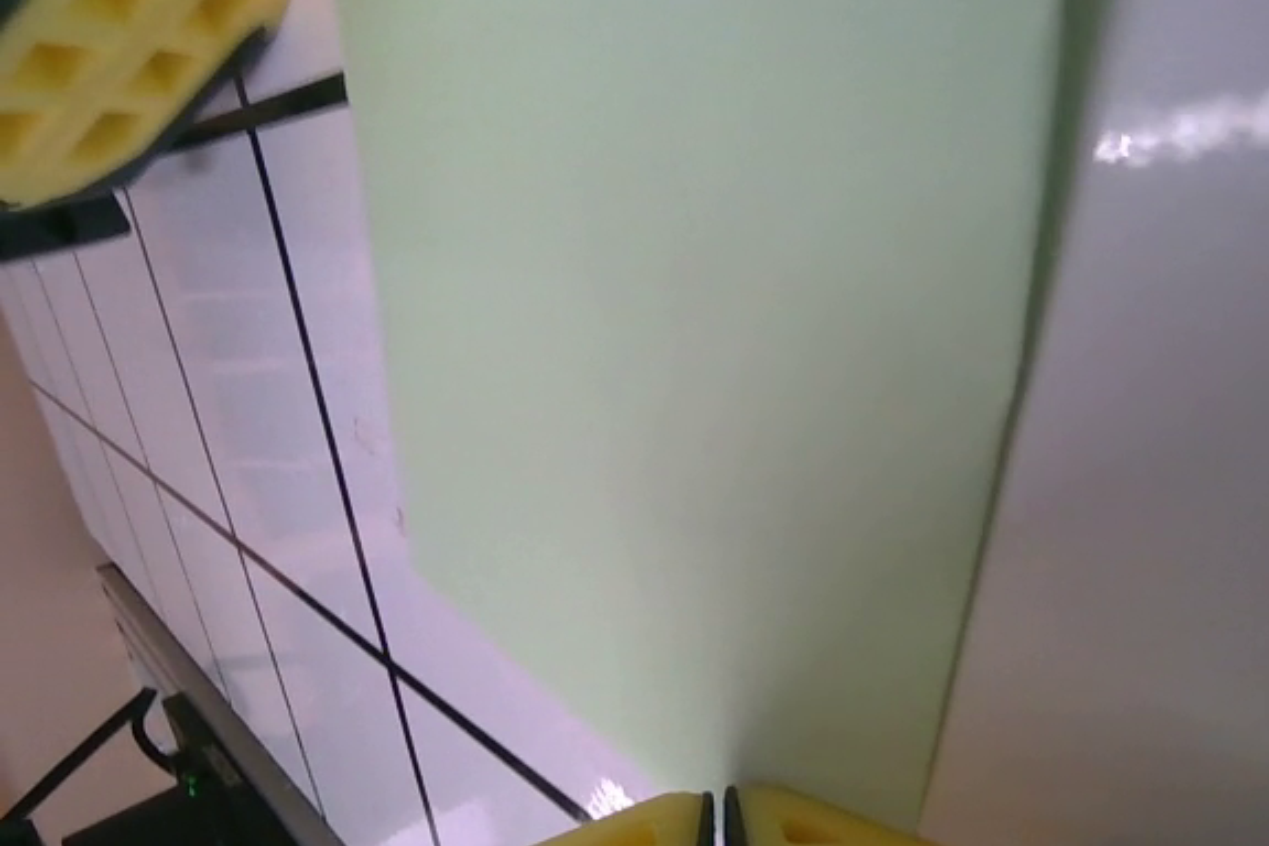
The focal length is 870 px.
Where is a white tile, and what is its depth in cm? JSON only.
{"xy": [199, 203], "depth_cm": 16.8}
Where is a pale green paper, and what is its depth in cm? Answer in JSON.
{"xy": [701, 225], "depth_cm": 7.1}
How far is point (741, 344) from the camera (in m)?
0.073
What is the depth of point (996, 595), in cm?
6.2
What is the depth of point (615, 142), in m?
0.076
